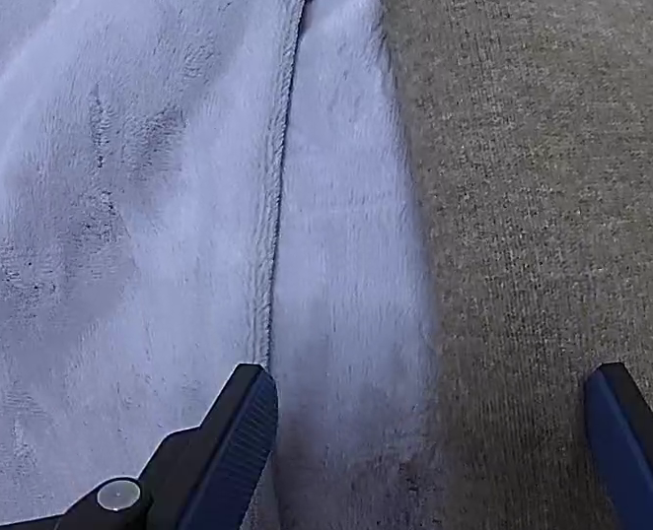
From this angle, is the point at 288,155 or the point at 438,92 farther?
the point at 288,155

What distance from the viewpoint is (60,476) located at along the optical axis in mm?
167

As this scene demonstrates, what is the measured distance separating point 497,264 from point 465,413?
0.034m

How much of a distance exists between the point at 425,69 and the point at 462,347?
6.8cm

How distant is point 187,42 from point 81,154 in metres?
0.048

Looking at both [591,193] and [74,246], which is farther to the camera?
[74,246]

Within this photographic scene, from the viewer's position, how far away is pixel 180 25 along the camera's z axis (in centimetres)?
18.2

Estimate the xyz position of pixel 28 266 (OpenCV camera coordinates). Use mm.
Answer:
(-93, 2, 174)

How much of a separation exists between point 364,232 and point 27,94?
12.0 cm

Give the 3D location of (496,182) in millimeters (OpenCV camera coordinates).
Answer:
(39, -19, 136)

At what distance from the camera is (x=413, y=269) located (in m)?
0.171

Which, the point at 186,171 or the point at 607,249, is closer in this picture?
the point at 607,249

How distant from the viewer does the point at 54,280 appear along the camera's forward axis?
0.174 metres

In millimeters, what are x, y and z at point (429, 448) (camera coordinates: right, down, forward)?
(27, 52, 164)

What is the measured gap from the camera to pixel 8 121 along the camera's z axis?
0.177 metres

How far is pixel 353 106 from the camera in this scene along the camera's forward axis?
178 mm

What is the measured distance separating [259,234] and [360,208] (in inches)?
1.17

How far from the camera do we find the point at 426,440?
0.164 metres

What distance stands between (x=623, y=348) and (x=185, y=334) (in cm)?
11.6

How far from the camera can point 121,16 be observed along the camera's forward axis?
183 millimetres

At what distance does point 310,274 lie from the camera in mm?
172
